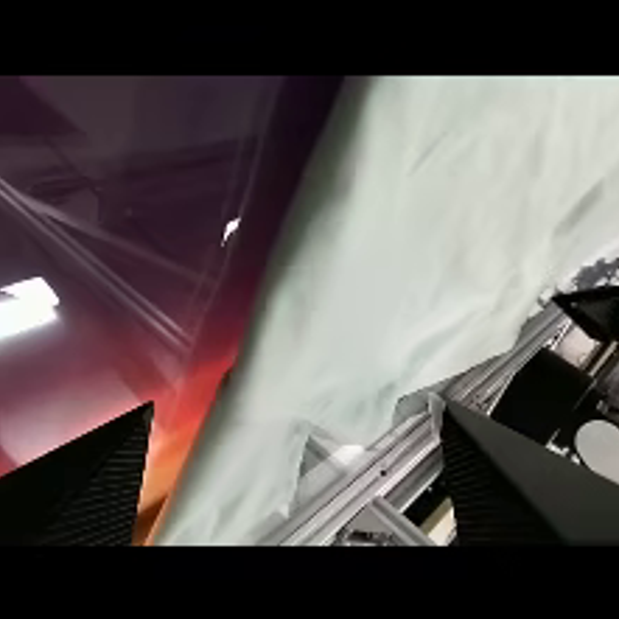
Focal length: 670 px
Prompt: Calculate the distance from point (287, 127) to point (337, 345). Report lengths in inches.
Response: About 5.8 in, straight-line.

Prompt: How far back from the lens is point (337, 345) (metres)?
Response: 0.320 m from the camera.

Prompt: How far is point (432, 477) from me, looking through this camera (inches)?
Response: That's 28.4 in.

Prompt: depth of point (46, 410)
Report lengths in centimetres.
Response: Approximately 18.5 cm.

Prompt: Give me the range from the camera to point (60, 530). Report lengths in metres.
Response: Around 0.079 m.

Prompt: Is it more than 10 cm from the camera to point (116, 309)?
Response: Yes

